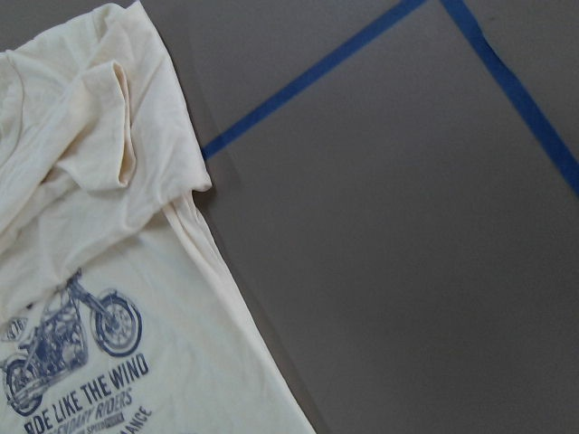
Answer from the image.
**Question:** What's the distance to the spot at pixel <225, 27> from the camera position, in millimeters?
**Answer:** Approximately 306 millimeters

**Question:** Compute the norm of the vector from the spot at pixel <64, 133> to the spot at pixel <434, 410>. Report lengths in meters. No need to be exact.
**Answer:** Approximately 0.33 meters

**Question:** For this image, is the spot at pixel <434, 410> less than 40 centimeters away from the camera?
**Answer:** Yes

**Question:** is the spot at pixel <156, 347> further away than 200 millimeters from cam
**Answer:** Yes

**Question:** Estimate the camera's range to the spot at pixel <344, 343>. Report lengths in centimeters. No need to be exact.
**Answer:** Approximately 27 centimeters

